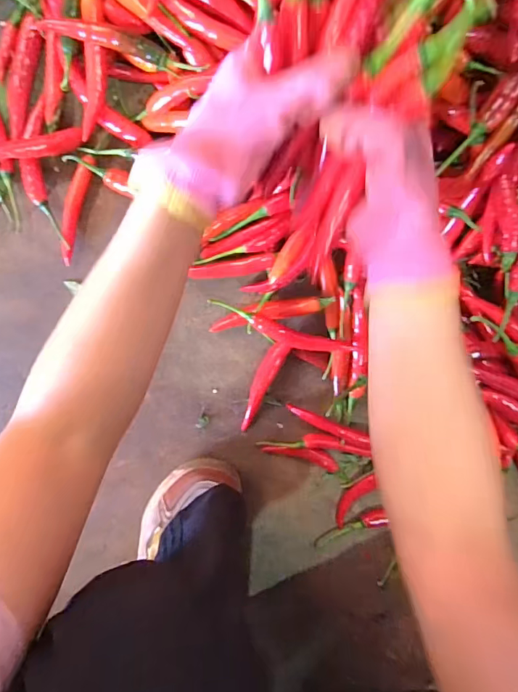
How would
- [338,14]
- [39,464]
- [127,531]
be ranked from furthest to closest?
1. [127,531]
2. [338,14]
3. [39,464]

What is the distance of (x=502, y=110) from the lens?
0.376m

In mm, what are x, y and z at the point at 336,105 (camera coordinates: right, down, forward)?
(47, -146, 272)

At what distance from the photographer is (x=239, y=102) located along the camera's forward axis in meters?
0.262

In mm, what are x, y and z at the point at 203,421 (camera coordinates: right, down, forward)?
(-63, 85, 514)

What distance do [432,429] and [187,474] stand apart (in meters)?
0.292

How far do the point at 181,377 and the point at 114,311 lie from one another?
23.8 cm

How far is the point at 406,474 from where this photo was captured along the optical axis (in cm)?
29.9

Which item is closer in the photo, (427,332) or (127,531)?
(427,332)

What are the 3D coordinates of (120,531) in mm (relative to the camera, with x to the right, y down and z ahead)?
(-161, 215, 530)

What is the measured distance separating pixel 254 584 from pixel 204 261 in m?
0.384

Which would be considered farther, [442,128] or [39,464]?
[442,128]

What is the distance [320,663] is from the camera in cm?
59.0

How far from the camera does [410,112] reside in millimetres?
268

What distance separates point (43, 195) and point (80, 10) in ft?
0.564

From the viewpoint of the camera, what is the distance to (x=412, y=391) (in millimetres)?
298

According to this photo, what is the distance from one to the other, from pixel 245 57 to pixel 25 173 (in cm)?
28.8

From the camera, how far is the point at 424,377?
293 mm

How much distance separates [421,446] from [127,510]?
1.198 feet

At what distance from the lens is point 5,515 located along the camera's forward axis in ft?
0.732

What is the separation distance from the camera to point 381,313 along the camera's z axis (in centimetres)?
30.9

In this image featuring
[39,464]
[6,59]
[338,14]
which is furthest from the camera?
[6,59]

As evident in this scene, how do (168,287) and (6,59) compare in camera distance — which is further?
(6,59)
